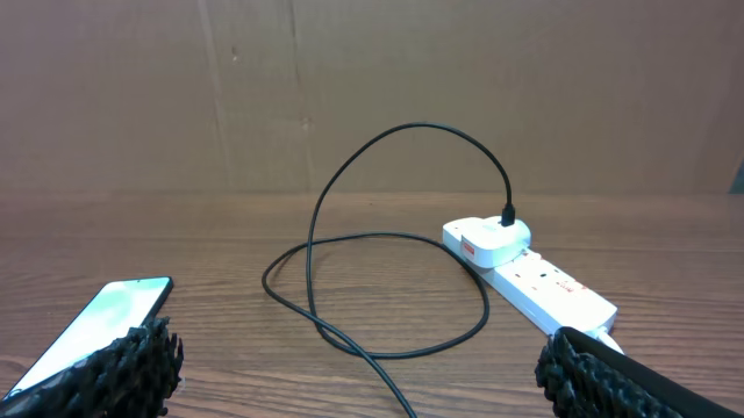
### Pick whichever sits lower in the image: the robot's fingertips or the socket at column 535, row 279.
The robot's fingertips.

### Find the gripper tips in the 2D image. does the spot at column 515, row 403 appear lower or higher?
Lower.

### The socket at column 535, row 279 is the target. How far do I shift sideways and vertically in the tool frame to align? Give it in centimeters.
16.0 centimeters right, then 14.3 centimeters down.

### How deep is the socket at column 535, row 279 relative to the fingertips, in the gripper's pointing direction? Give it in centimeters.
23.1 centimeters.

